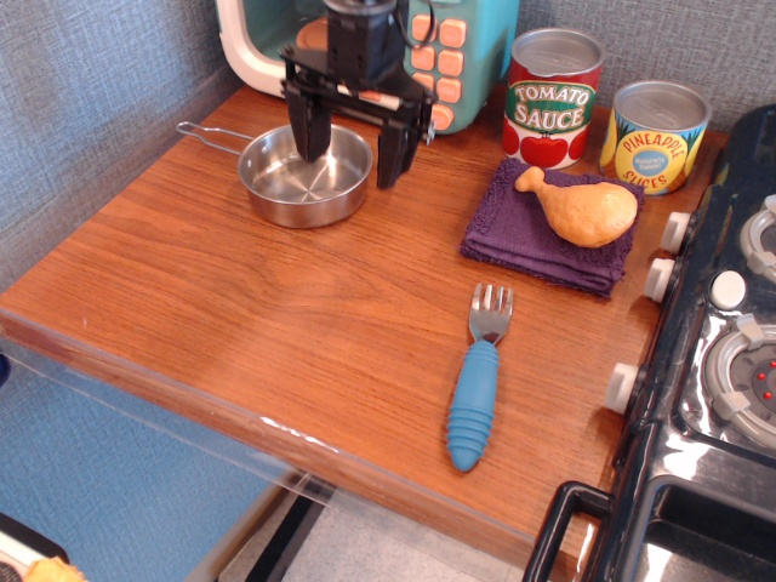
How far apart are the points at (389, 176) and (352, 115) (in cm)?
4.3
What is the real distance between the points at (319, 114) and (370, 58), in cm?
7.0
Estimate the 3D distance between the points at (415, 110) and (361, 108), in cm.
3.4
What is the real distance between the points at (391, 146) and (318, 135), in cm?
6.6
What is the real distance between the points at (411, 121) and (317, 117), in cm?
7.3
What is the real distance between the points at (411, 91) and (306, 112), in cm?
7.1
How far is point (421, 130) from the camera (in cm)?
42.3
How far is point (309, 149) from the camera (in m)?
0.47
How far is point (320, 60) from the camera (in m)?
0.44
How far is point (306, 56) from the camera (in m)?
0.44
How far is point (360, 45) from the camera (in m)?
0.40
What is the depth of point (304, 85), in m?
0.44
